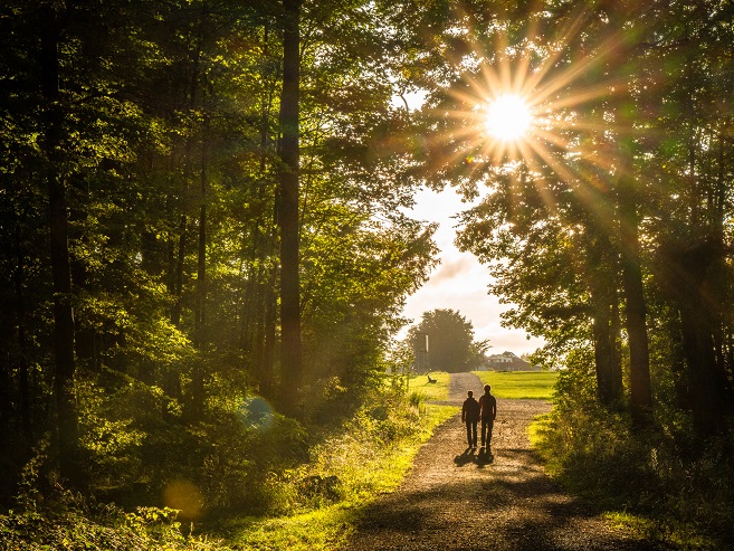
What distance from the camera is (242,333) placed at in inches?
902

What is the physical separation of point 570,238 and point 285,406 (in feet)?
33.9

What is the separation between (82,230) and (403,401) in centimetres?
2698

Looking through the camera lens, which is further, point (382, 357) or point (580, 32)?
point (382, 357)

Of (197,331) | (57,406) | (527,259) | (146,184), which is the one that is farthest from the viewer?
(527,259)

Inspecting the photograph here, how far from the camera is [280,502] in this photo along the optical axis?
11874 millimetres

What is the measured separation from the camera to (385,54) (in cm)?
2021

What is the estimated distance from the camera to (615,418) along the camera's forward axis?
752 inches

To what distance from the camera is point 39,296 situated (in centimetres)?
1138

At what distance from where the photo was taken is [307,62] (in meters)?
21.4

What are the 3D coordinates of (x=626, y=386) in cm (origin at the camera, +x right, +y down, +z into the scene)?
(1240, 529, 2981)

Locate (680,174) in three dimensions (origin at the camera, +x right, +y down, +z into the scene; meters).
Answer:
(9.65, -3.09, 19.12)

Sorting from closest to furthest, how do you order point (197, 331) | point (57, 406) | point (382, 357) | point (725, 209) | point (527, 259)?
1. point (57, 406)
2. point (197, 331)
3. point (725, 209)
4. point (527, 259)
5. point (382, 357)

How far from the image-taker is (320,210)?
24.9 metres

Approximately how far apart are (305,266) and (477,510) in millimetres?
15953

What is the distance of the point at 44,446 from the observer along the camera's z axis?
9.89m

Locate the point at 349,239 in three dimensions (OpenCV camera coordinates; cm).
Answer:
(-72, -146, 2571)

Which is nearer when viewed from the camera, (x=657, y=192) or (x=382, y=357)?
(x=657, y=192)

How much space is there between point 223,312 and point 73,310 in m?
20.5

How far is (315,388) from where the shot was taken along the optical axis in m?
26.6

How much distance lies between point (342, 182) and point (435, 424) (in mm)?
14180

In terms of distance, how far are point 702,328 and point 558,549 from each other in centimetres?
923

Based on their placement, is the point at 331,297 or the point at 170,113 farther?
the point at 331,297
